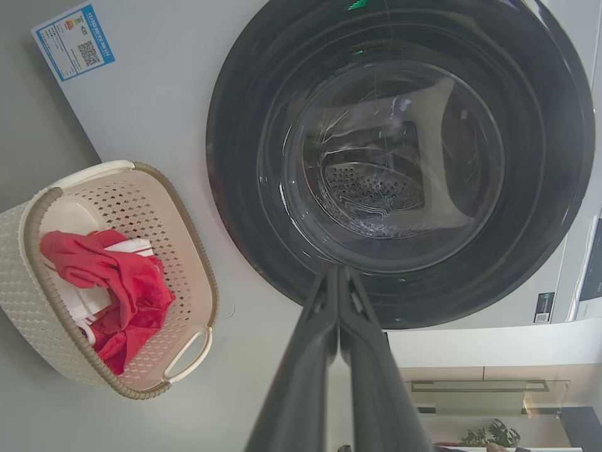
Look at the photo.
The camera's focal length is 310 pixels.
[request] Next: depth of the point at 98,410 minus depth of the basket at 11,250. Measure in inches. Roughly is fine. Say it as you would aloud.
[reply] seven inches
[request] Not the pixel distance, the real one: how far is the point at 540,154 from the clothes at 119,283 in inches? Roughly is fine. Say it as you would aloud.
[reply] nineteen inches
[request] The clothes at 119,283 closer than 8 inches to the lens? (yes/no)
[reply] no
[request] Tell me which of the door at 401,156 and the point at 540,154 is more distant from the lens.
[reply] the door at 401,156
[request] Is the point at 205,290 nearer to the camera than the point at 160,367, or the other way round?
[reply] the point at 160,367
